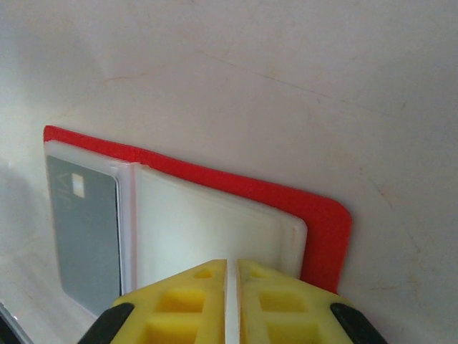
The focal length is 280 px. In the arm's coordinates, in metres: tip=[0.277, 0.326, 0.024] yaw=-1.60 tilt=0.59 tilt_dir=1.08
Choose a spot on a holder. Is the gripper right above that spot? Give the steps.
Holder: pixel (322, 222)
Where the gripper would land: (246, 259)
Gap right in the image ≈ 0.025 m
Gap up in the image ≈ 0.021 m
Image right, in the arm's axes = (cos(yaw), sin(yaw)) = (cos(-1.60), sin(-1.60)) = (-0.029, -1.000)
Image up, in the arm's axes = (-sin(yaw), cos(yaw)) = (1.000, -0.029)
Move = gap right × image right + gap up × image up = 0.025 × (-0.029, -1.000) + 0.021 × (1.000, -0.029) = (0.020, -0.026) m
Target = tip + move = (0.277, 0.326) + (0.020, -0.026) = (0.297, 0.300) m
Distance to move = √(0.020² + (-0.026)²) = 0.033 m
Lined up (within 0.02 m)? 0.033 ≥ 0.02, so no
